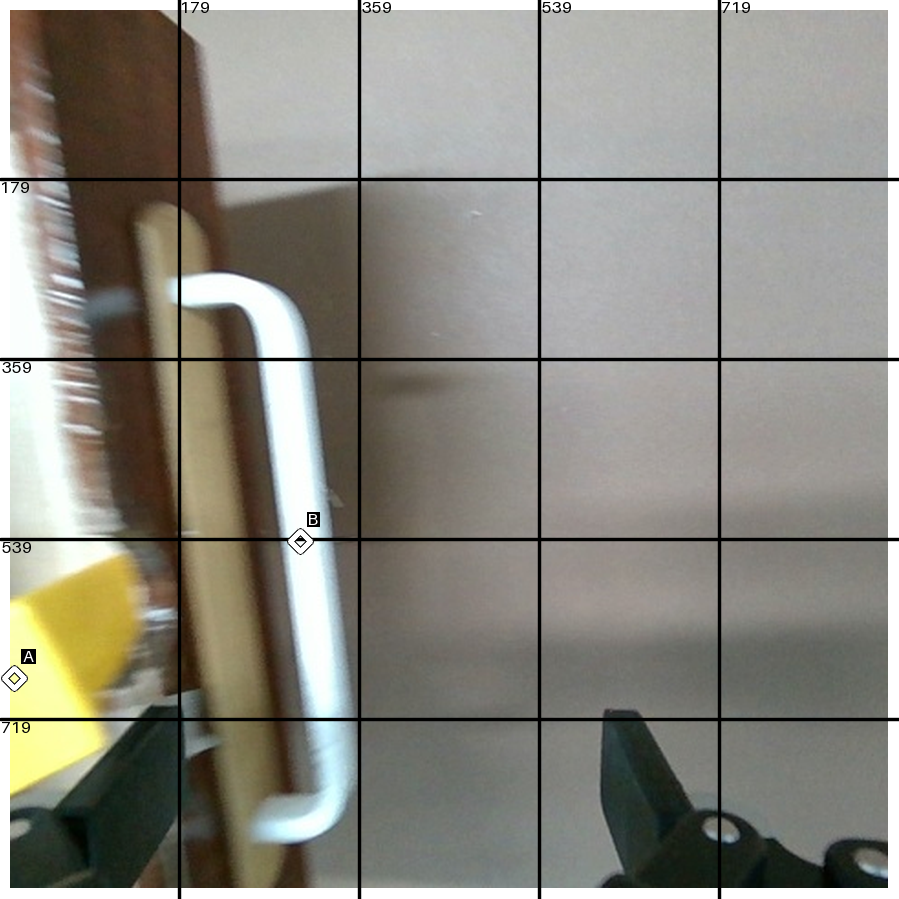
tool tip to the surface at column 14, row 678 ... 12 cm
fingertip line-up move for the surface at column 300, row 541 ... left 3 cm, up 3 cm
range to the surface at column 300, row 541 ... 21 cm
